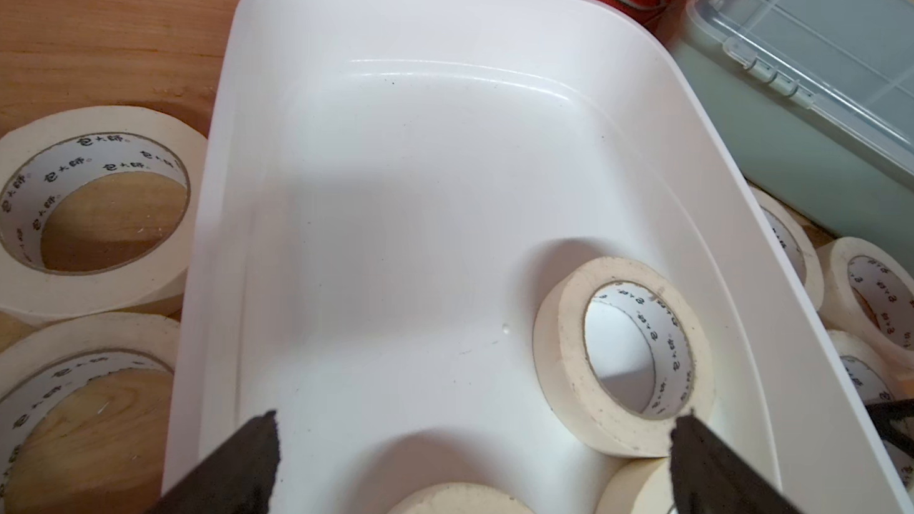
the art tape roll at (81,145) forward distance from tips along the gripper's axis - 15.8 cm
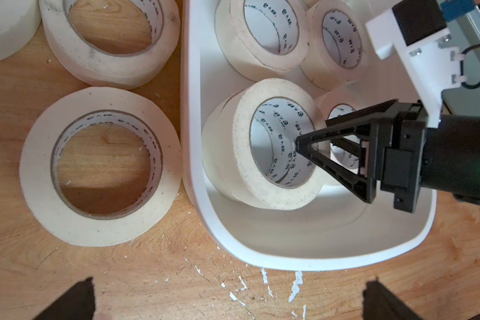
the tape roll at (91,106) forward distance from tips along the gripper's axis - 13.6 cm
